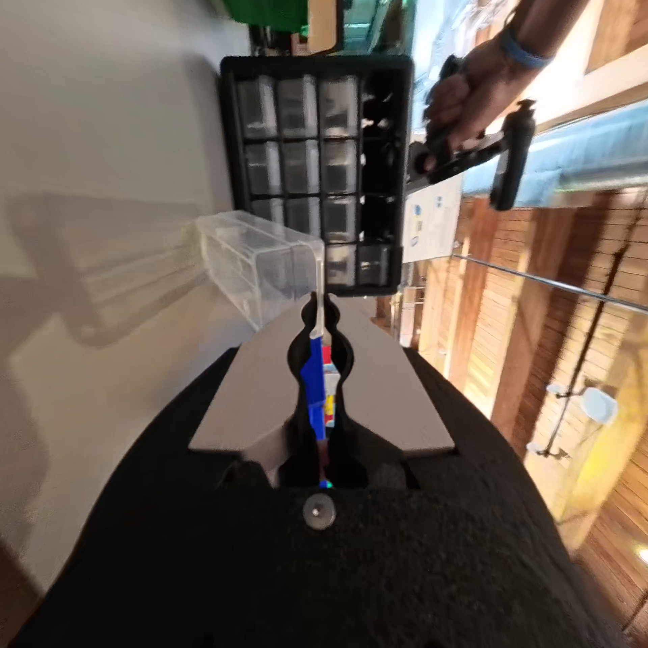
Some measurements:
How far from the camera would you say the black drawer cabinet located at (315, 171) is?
about 32.7 centimetres
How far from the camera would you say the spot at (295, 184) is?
about 33.6 centimetres
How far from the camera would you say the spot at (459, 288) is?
about 448.4 centimetres
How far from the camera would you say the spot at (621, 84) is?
about 186.6 centimetres
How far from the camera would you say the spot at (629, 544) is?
about 245.0 centimetres
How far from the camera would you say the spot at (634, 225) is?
about 231.4 centimetres
